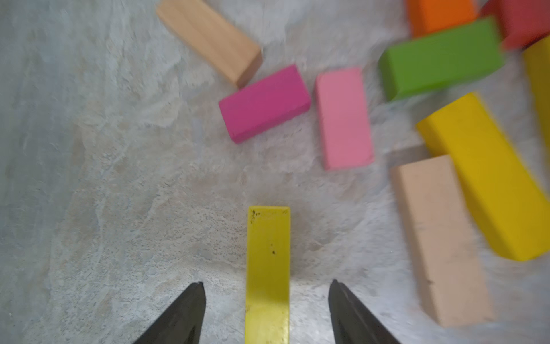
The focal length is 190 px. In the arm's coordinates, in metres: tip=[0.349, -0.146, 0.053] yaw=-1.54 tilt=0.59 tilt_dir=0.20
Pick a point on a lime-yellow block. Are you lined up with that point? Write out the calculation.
Lime-yellow block: at (268, 248)
Going straight down, the gripper lands at: (272, 271)
Error right in the picture ≈ -0.002 m
Error up in the picture ≈ 0.013 m
Picture right, in the arm's axes = (cos(yaw), sin(yaw)) = (cos(-1.54), sin(-1.54)) = (0.031, -1.000)
Picture up, in the arm's axes = (-sin(yaw), cos(yaw)) = (1.000, 0.031)
Move = error right * picture right + error up * picture up = -0.002 * (0.031, -1.000) + 0.013 * (1.000, 0.031) = (0.013, 0.002) m
Target = tip + move = (0.349, -0.146) + (0.013, 0.002) = (0.362, -0.144) m
Distance to move = sqrt(0.013^2 + 0.002^2) = 0.013 m
Lined up (within 0.02 m)? 0.013 < 0.02, so yes
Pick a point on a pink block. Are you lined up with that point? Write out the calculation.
Pink block: at (273, 99)
Going straight down, the gripper lands at: (272, 271)
Error right in the picture ≈ 0.003 m
Error up in the picture ≈ 0.104 m
Picture right, in the arm's axes = (cos(yaw), sin(yaw)) = (cos(-1.54), sin(-1.54)) = (0.031, -1.000)
Picture up, in the arm's axes = (-sin(yaw), cos(yaw)) = (1.000, 0.031)
Move = error right * picture right + error up * picture up = 0.003 * (0.031, -1.000) + 0.104 * (1.000, 0.031) = (0.104, 0.000) m
Target = tip + move = (0.349, -0.146) + (0.104, 0.000) = (0.453, -0.146) m
Distance to move = sqrt(0.104^2 + 0.000^2) = 0.104 m
Lined up (within 0.02 m)? 0.104 >= 0.02, so no
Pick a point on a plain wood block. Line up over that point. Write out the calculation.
Plain wood block: at (201, 27)
Going straight down, the gripper lands at: (272, 271)
Error right in the picture ≈ -0.049 m
Error up in the picture ≈ 0.159 m
Picture right, in the arm's axes = (cos(yaw), sin(yaw)) = (cos(-1.54), sin(-1.54)) = (0.031, -1.000)
Picture up, in the arm's axes = (-sin(yaw), cos(yaw)) = (1.000, 0.031)
Move = error right * picture right + error up * picture up = -0.049 * (0.031, -1.000) + 0.159 * (1.000, 0.031) = (0.157, 0.054) m
Target = tip + move = (0.349, -0.146) + (0.157, 0.054) = (0.506, -0.092) m
Distance to move = sqrt(0.157^2 + 0.054^2) = 0.166 m
Lined up already (within 0.02 m)? 0.166 >= 0.02, so no
